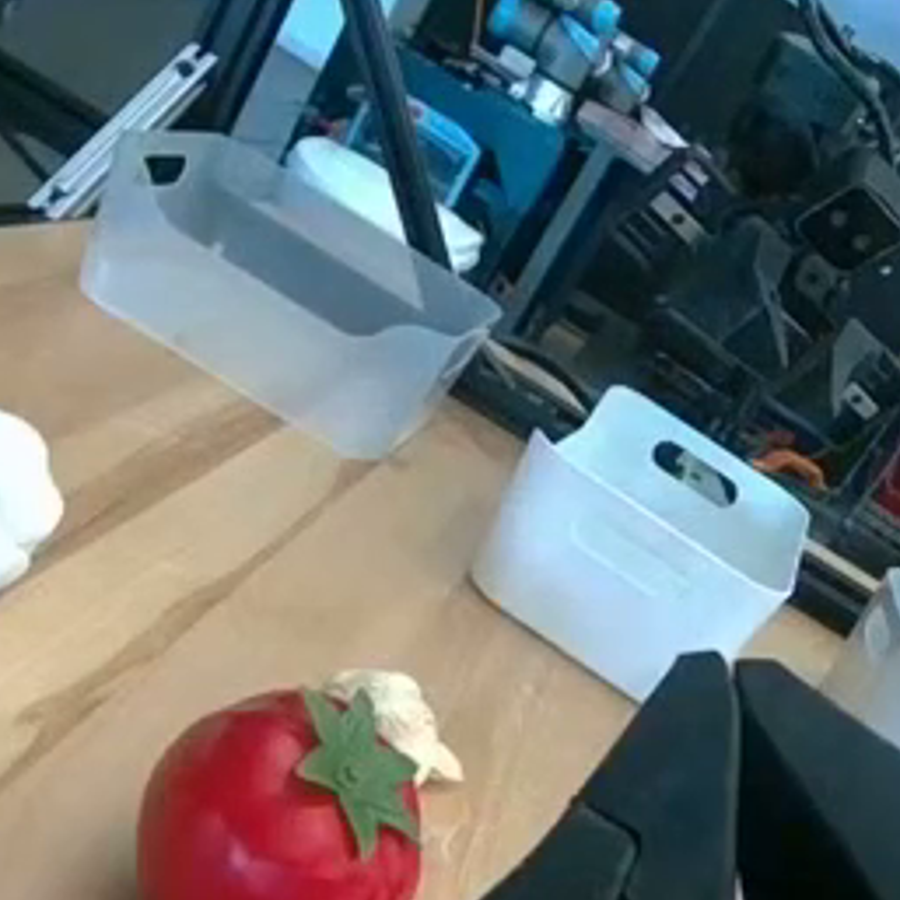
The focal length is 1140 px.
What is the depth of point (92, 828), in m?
0.295
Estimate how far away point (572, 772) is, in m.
0.447
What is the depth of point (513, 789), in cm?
41.5
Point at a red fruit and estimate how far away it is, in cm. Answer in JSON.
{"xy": [281, 796], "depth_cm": 25.8}
